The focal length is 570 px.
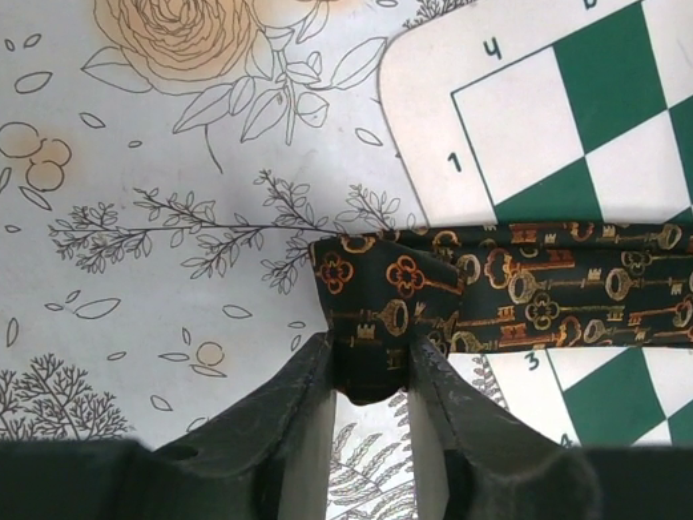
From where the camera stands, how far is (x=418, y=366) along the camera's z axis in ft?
0.382

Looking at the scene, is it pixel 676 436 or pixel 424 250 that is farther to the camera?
pixel 676 436

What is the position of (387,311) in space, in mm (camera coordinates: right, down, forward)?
(10, 12, 132)

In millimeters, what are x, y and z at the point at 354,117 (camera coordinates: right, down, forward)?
(3, -40, 164)

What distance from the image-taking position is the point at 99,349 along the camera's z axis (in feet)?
0.511

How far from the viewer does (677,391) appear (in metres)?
0.215

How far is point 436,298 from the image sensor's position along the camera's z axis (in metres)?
0.143

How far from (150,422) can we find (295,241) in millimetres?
65

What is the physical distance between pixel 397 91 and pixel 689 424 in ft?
0.584

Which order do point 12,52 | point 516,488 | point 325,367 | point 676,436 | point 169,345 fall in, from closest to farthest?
point 516,488, point 325,367, point 12,52, point 169,345, point 676,436

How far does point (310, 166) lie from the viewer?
0.163 meters

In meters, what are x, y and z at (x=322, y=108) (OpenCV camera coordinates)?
(-0.006, -0.042, 0.161)

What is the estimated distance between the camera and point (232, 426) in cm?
8.5

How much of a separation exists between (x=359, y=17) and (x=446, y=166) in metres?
0.049

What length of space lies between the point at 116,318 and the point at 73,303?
11 millimetres

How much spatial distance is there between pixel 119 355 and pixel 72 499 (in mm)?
134

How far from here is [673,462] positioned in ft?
0.104

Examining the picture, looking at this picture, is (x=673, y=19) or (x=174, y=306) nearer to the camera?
(x=174, y=306)

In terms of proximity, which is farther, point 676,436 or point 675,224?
point 676,436

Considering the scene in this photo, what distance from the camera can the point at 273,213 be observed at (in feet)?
0.532

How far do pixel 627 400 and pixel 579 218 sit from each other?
0.247ft

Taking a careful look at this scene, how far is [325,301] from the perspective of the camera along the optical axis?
0.139m

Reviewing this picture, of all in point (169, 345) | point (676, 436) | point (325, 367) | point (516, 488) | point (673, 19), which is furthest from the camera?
point (676, 436)
